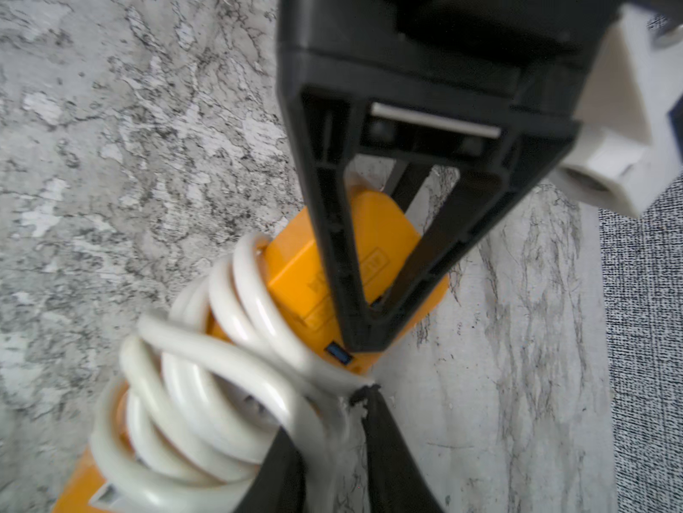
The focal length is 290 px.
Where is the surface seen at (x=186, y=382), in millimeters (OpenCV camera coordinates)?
(-42, 32, 78)

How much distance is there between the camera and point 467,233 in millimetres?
79

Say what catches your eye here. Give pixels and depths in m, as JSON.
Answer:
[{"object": "coils", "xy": [206, 386], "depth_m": 0.078}, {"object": "strip", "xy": [295, 275], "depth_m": 0.084}]

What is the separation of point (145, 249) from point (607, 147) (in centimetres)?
19.3

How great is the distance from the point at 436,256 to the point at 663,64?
7.4 cm

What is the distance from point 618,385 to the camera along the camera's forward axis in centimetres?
39.4

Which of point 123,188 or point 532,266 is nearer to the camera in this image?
point 123,188

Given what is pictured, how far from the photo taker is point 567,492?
30.0cm

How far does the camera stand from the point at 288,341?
0.263 feet

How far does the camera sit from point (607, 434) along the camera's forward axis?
1.155 ft

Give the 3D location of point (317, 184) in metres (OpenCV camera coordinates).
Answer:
(-0.005, -0.015, 0.061)

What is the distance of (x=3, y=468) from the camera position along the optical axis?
4.68 inches

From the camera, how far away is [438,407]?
231 millimetres

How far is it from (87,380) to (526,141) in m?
0.191

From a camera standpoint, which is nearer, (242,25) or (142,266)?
(142,266)

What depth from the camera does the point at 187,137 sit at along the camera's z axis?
0.163 meters

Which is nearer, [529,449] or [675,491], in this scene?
[529,449]
